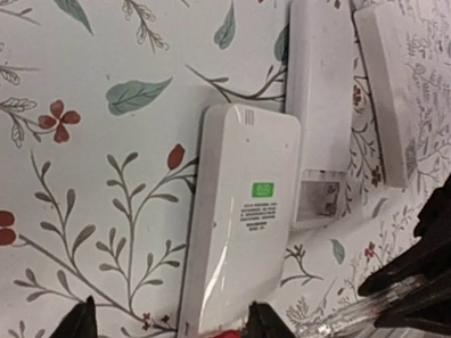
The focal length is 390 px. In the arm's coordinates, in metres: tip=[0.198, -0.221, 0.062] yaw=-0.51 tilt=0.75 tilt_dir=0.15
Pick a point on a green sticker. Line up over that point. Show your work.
Green sticker: pixel (263, 190)
Going straight down, the gripper lands at: (81, 257)
Offset right in the image ≈ 0.081 m
Offset up in the image ≈ 0.020 m
Image right, in the arm's axes = (cos(yaw), sin(yaw)) = (cos(-0.51), sin(-0.51)) = (0.873, -0.488)
Image up, in the arm's axes = (-sin(yaw), cos(yaw)) = (0.488, 0.873)
Move = offset right · image right + offset up · image up = 0.081 · (0.873, -0.488) + 0.020 · (0.488, 0.873) = (0.080, -0.022) m
Target = tip + move = (0.198, -0.221) + (0.080, -0.022) = (0.278, -0.243) m
Length of the move = √(0.080² + (-0.022)²) = 0.083 m
Lined up already (within 0.02 m)? 0.083 ≥ 0.02, so no
